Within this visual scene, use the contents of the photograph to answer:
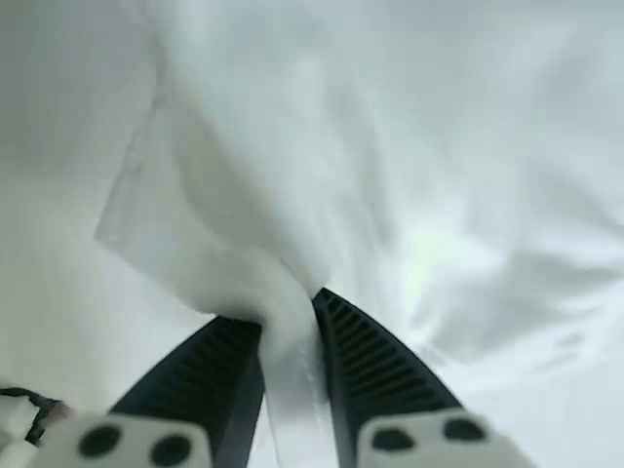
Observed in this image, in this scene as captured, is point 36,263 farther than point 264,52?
Yes

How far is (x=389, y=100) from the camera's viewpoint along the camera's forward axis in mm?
128

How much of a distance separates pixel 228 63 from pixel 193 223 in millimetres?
52

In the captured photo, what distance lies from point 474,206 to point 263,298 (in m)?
0.074

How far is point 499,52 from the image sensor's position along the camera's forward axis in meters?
0.119

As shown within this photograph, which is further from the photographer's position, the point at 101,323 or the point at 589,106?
the point at 101,323

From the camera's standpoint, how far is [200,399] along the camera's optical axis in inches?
3.42

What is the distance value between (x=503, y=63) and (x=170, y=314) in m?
0.139

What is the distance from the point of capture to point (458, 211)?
144 mm

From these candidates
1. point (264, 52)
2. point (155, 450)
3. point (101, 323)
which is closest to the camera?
point (155, 450)

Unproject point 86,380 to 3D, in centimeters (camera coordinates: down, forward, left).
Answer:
(6.3, 19.1, 10.2)

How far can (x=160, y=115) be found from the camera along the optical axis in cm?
13.1

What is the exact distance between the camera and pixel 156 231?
14.9 centimetres

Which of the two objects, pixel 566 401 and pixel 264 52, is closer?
pixel 264 52

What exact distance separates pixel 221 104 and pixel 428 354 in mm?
115

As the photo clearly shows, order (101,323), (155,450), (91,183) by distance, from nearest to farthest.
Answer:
(155,450)
(91,183)
(101,323)

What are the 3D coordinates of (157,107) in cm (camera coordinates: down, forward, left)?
(-3.8, 13.1, 4.9)

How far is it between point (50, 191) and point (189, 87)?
66 mm

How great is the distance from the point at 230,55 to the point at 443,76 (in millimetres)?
59

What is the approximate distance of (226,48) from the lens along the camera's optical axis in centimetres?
11.9

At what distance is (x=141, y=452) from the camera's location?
0.230ft

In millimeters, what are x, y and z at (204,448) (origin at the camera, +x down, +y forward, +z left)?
(35, 72, 19)

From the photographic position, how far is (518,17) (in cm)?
11.5
